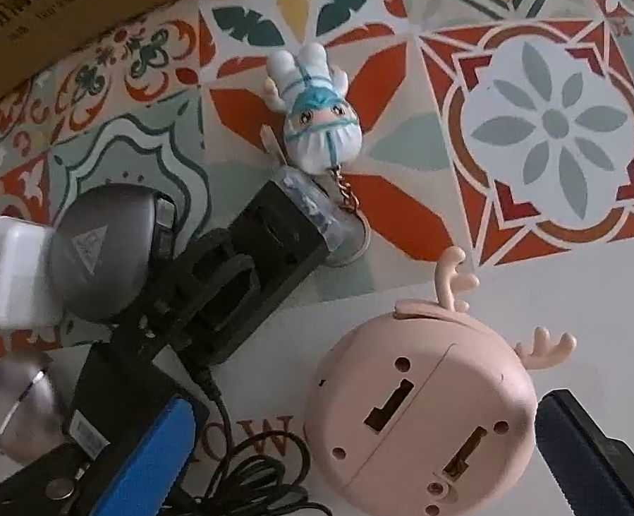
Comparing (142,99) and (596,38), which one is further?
(142,99)

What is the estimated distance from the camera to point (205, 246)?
0.386ft

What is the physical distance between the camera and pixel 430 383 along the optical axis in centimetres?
11.1

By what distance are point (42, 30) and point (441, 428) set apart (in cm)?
24.6

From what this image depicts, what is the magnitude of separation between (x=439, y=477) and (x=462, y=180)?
10.2 cm

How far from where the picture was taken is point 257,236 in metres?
0.13

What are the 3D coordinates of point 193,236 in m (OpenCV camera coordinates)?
(-0.050, -0.009, 0.170)

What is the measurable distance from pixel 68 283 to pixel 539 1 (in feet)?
0.75

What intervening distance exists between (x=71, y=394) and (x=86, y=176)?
103mm

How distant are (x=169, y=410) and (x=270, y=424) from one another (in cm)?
6.4

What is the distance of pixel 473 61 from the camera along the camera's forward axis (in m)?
0.15

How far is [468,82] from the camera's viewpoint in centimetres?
15.3

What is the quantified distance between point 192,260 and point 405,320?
0.06m

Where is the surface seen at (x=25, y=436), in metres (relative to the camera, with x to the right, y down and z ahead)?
(-0.135, 0.078, 0.153)

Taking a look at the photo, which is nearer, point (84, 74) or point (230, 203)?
point (230, 203)

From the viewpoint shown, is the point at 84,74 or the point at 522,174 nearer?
the point at 522,174

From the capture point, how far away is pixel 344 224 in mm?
137

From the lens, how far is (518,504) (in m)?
0.14

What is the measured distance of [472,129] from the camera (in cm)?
15.1

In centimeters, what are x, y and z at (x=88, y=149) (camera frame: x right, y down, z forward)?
(-11.3, -5.3, 18.7)

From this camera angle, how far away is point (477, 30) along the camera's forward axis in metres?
0.15
